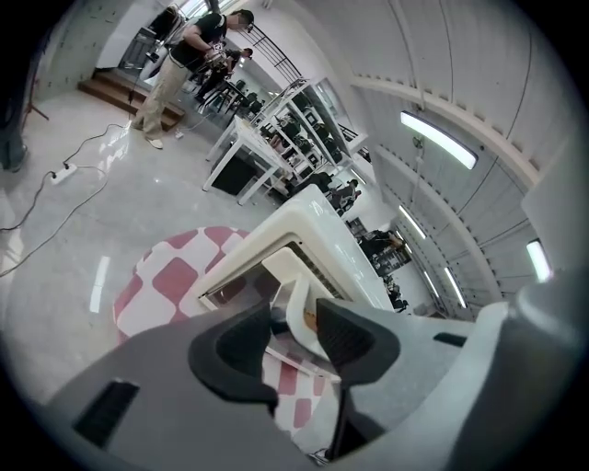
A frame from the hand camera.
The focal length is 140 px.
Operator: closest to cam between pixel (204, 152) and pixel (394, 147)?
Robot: Pixel (204, 152).
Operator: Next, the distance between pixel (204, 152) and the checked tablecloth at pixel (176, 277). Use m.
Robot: 2.20 metres.
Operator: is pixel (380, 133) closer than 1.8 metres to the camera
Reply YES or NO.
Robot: NO.
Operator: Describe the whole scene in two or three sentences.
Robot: A gripper with dark fingertips is close to a pale, box-like object on a red and white patterned surface. Behind it is a large room with a shiny grey floor, white tables and shelving, and a few people. Long bright lights hang from the curved-looking ceiling.
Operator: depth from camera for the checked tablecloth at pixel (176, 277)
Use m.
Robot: 0.21 metres.
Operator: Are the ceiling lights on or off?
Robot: They are on.
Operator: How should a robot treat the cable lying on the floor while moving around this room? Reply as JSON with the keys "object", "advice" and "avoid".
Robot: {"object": "cable on the floor", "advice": "go around it, or lift it gently out of the way", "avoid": "rolling over it or pulling it tight"}
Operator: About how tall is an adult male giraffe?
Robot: An adult male giraffe is usually about 5 to 5.5 metres tall.
